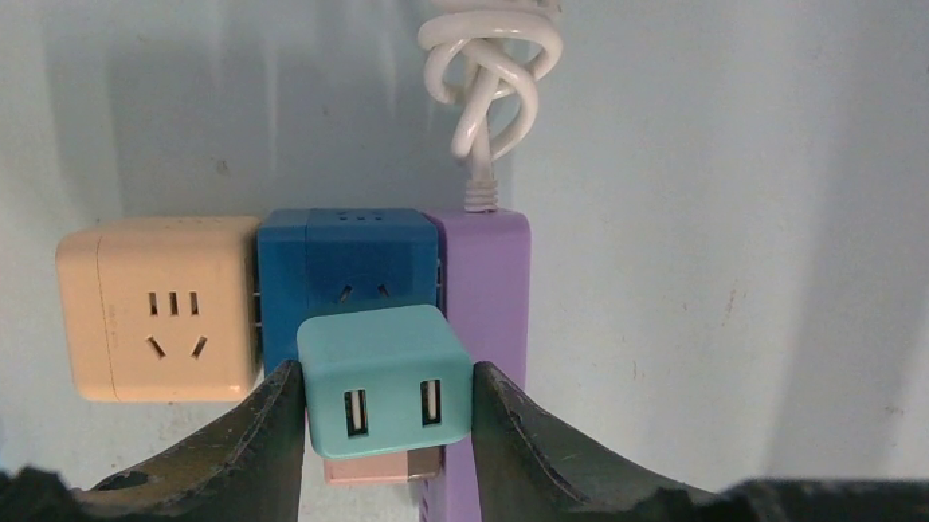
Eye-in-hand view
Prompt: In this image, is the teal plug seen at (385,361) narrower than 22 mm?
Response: no

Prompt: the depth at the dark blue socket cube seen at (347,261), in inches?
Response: 7.4 in

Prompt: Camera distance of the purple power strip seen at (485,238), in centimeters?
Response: 20.1 cm

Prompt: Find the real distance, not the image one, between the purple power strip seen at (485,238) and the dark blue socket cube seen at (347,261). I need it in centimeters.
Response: 5.0 cm

